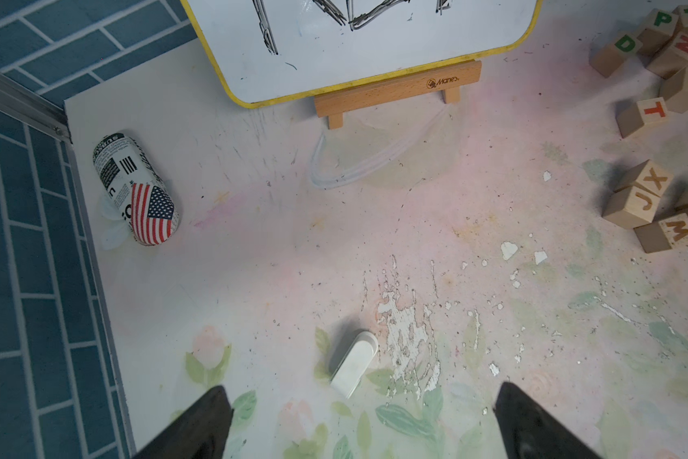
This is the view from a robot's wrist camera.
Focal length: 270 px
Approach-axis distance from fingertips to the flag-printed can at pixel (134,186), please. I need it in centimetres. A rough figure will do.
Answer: Close to 26 centimetres.
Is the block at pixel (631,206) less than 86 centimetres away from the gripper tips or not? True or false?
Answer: True.
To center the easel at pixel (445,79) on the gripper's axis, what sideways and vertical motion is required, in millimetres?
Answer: It's 94 millimetres to the right and 93 millimetres up in the gripper's frame.
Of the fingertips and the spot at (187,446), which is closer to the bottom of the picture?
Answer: The spot at (187,446) is closer to the bottom edge than the fingertips.
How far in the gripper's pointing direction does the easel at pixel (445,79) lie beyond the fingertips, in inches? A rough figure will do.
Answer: About 11 inches, forward only.
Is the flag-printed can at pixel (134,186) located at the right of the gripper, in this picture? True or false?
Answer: False.
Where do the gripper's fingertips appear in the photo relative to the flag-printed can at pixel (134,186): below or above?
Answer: The gripper's fingertips appear below the flag-printed can at pixel (134,186) in the photo.
